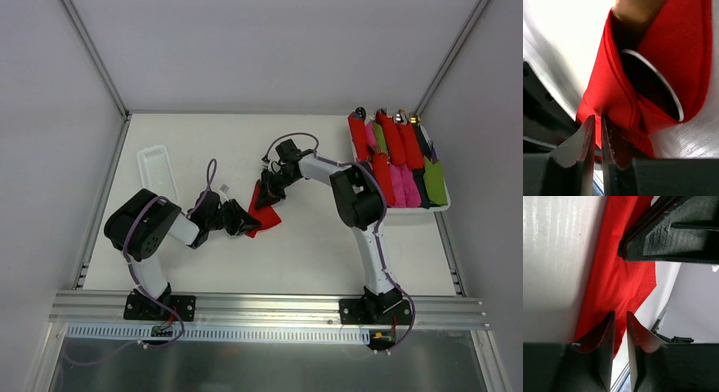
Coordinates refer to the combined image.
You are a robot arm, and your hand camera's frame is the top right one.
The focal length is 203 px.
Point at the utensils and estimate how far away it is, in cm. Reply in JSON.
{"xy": [654, 85], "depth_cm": 9.5}
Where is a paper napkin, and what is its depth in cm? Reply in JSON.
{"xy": [612, 93], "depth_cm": 11.1}
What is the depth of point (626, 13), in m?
0.082
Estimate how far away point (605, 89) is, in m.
0.114
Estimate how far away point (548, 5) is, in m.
0.144
